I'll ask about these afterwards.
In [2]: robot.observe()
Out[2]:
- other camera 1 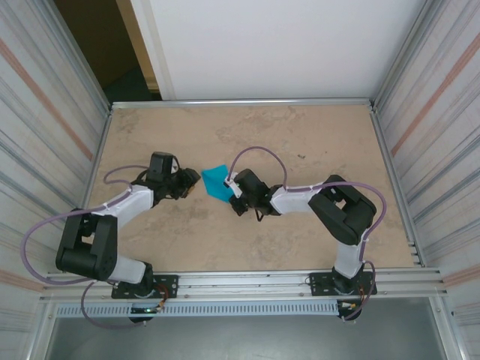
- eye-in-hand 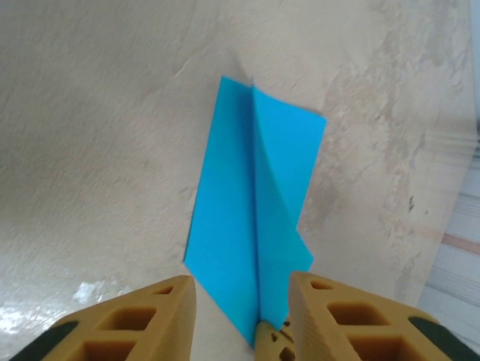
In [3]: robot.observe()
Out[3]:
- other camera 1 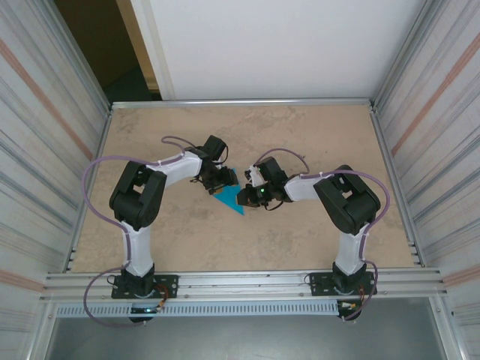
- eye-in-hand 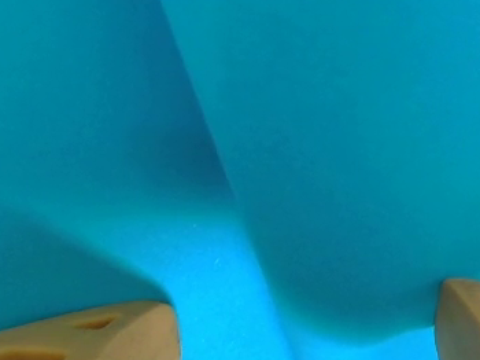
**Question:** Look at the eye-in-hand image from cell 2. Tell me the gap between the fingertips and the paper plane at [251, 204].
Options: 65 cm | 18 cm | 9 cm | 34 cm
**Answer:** 9 cm

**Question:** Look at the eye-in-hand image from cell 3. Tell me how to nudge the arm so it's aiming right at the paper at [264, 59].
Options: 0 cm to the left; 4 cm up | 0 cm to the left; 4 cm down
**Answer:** 0 cm to the left; 4 cm up

